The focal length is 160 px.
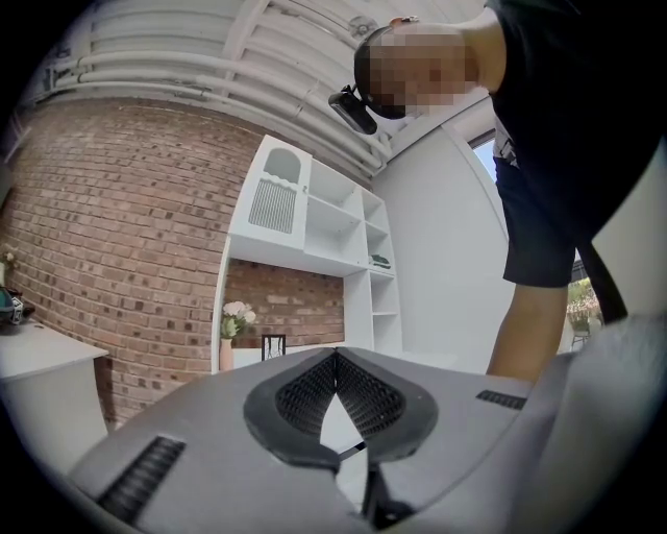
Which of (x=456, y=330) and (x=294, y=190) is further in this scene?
(x=456, y=330)

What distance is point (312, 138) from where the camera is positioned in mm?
1297

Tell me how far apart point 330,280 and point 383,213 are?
0.729 metres

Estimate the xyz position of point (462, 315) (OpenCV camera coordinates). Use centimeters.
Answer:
(89.5, 34.5, 91.8)

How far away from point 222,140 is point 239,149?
0.555 feet

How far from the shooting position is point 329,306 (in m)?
1.087

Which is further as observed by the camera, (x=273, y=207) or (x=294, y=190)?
(x=294, y=190)

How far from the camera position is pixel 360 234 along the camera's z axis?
1024 millimetres

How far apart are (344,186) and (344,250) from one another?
512 mm

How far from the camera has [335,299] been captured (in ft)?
3.701

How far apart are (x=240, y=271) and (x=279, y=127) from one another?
4.771 ft

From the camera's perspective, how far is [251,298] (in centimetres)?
79.2

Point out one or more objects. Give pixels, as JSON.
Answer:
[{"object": "rough red brick wall", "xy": [126, 231]}]

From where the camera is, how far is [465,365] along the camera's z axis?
80.5cm

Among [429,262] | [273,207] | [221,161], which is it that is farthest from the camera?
[429,262]

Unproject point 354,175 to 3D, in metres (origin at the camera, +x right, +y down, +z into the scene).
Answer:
(0.233, -1.152, 1.807)

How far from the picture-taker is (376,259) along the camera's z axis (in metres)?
1.049

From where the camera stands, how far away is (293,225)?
679 mm
